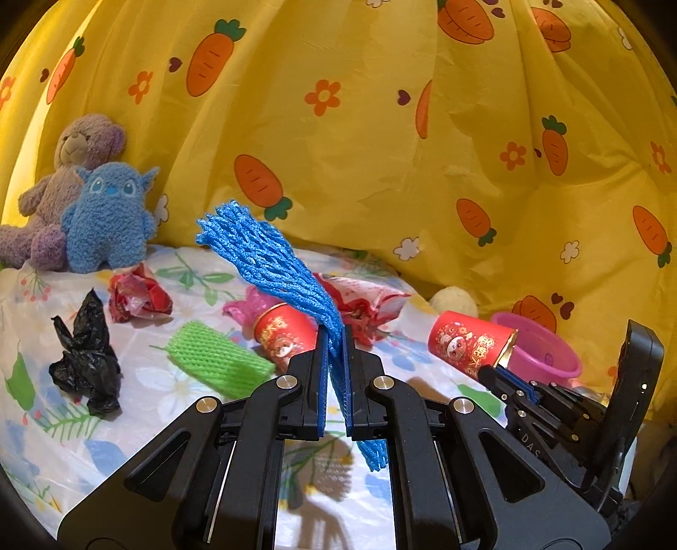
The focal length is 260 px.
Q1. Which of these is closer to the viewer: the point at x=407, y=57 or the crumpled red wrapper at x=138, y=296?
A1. crumpled red wrapper at x=138, y=296

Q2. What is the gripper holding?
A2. It is holding a bundle of blue, net-like strands.

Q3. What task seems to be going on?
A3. Picking up scattered items

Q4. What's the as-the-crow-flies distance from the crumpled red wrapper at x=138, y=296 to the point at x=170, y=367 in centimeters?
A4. 9.7

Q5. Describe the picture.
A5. A black gripper holds a blue stringy bundle above a floral cloth scattered with cups, wrappers and a black plastic bag, with plush toys and a yellow carrot-print curtain behind.

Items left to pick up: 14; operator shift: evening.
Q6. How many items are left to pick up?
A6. There are 14 items left to pick up.

